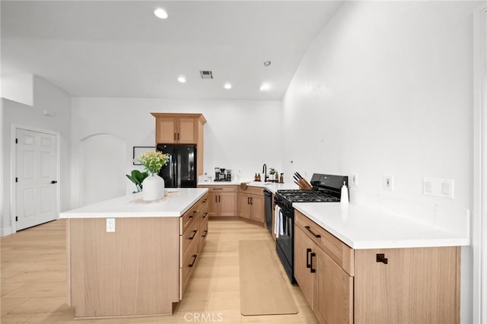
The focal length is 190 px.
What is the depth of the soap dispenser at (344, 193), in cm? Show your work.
Edge pixels: (345, 181), (344, 203)
Actual size ≈ 22.4 cm
Apparent size = √((345 - 344)² + (203 - 181)²) = 22 px
Distance from the camera = focal length × actual size / apparent size = 190 × 22.4 / 22 = 193.5 cm
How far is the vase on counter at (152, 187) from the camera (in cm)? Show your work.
Edge pixels: (153, 173), (153, 201)
Actual size ≈ 29.2 cm
Apparent size = 201 - 173 = 28 px
Distance from the camera = focal length × actual size / apparent size = 190 × 29.2 / 28 = 198.1 cm
